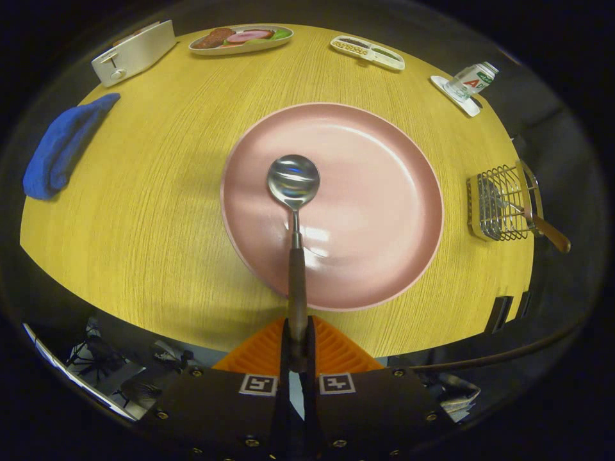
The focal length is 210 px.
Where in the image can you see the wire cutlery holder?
(498, 203)

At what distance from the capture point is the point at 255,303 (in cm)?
16.2

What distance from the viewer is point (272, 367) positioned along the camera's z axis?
0.075m

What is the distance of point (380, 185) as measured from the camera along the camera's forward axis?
0.193m

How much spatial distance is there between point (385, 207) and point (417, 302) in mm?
127

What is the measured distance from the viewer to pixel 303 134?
180mm

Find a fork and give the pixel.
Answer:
[530,218]

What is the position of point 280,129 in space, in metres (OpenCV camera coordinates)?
(-0.024, -0.108, 0.169)

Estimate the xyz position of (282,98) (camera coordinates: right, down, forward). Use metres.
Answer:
(-0.028, -0.181, 0.196)

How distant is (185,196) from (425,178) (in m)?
0.241

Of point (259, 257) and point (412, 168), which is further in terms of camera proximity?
point (412, 168)

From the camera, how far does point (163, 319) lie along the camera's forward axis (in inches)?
5.48

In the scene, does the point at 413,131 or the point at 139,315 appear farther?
the point at 413,131

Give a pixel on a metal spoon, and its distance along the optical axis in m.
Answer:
[293,182], 0.165 m

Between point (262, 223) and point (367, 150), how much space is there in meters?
0.136

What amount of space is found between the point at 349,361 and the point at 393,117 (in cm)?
31.1

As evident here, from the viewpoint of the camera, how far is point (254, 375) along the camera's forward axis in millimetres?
62

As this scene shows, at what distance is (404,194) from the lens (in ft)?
0.644

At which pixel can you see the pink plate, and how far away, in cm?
(380,192), 19.2 cm

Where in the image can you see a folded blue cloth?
(63, 146)

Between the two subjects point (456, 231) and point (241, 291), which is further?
point (456, 231)

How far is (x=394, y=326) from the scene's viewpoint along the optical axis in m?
0.186

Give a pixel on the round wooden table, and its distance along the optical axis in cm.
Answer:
(155, 192), 15.5 cm
